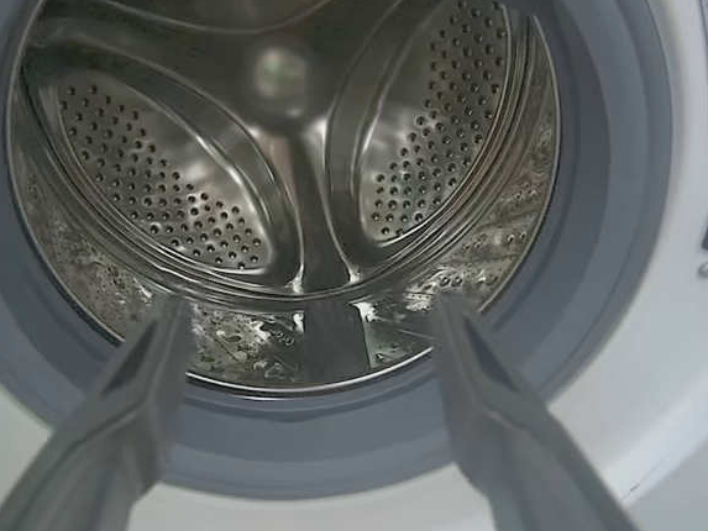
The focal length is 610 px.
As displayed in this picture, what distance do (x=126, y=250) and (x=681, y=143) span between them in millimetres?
569

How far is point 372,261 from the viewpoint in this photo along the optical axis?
73.0cm

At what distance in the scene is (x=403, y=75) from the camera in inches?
25.34

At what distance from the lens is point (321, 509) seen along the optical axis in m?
0.365

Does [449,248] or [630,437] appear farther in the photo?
[449,248]

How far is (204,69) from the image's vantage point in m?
0.598

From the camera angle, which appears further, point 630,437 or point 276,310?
point 276,310

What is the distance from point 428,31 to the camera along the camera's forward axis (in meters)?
0.626

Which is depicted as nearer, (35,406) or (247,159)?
(35,406)

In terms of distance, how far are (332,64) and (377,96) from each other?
5.9 centimetres

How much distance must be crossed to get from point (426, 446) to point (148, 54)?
1.508ft

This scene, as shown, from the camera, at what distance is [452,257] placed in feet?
2.247

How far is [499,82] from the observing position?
0.666 metres

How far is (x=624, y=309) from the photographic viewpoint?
12.52 inches

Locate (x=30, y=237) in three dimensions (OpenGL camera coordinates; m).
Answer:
(-0.182, 0.016, -0.332)

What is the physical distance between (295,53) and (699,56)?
42.0cm

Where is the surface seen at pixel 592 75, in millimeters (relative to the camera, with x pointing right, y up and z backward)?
(101, 81, -265)

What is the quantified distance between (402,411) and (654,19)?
0.244 metres

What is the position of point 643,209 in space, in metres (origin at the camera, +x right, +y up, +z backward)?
(0.134, 0.026, -0.288)

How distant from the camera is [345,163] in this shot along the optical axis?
2.195 feet

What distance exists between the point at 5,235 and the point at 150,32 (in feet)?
1.145
